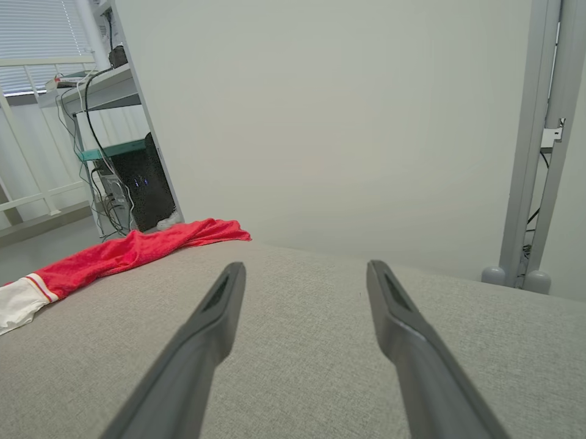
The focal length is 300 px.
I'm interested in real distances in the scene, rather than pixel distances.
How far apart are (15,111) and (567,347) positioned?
7.932 feet

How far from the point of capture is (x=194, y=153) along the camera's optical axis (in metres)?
0.892

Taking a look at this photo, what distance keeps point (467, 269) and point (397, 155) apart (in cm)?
25.9

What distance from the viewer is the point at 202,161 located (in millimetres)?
885

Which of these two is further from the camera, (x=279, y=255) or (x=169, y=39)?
(x=169, y=39)

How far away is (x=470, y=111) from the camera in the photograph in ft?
1.566

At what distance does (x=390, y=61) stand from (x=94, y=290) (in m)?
0.603

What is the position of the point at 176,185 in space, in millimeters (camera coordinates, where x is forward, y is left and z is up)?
(999, 385, 113)

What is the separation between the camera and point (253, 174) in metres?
0.792

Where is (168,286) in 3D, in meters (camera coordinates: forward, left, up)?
(0.409, 0.169, -0.091)

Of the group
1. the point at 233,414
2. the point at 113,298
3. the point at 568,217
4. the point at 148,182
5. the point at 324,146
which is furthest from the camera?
the point at 148,182

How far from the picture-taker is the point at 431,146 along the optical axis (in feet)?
1.737

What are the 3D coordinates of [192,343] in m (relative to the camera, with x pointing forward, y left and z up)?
(0.074, 0.025, -0.030)

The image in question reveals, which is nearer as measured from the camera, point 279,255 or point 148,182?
point 279,255

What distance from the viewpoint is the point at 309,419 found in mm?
196

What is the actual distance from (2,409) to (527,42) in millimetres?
741

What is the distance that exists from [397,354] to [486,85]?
0.525 metres

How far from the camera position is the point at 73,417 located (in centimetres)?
22.9

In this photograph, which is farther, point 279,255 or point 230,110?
point 230,110

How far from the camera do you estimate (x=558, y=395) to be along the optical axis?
18.4 centimetres

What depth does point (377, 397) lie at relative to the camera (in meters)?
0.204

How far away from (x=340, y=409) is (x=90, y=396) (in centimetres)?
20.6

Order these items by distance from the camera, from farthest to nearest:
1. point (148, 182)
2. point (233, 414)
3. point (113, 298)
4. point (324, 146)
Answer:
point (148, 182) > point (324, 146) > point (113, 298) > point (233, 414)
